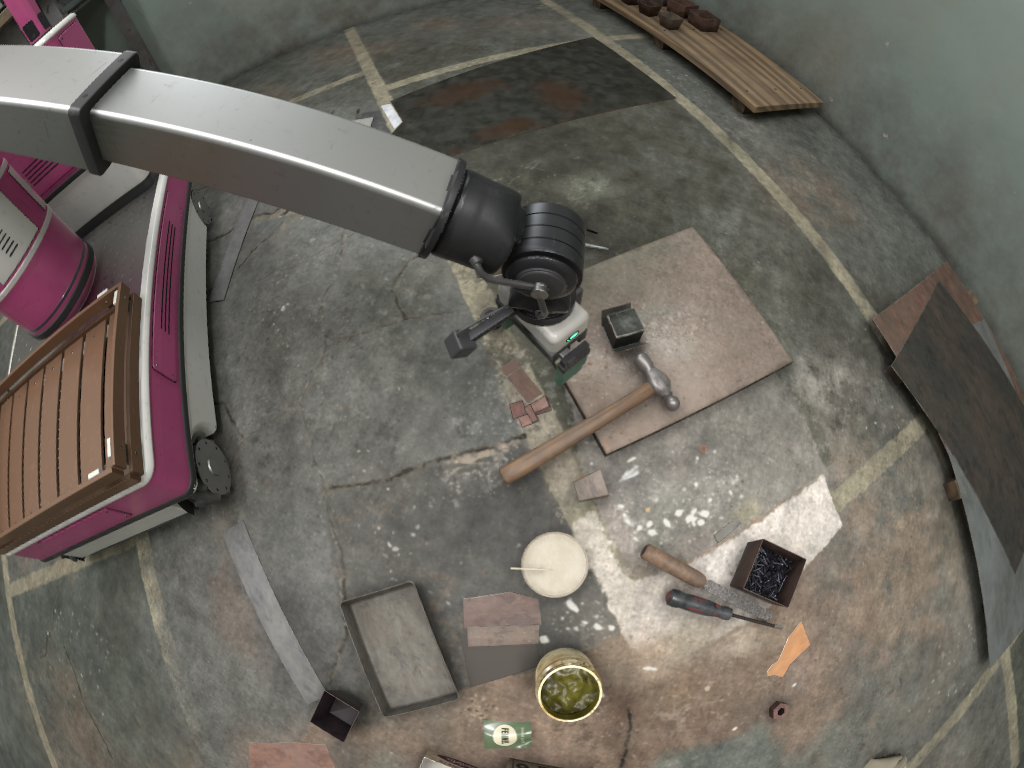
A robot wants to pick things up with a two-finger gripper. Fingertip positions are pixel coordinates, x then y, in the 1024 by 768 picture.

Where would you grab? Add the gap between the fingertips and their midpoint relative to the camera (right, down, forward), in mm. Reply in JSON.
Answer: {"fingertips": [[568, 494], [607, 482]], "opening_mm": 65, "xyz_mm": [119, 164, 679]}

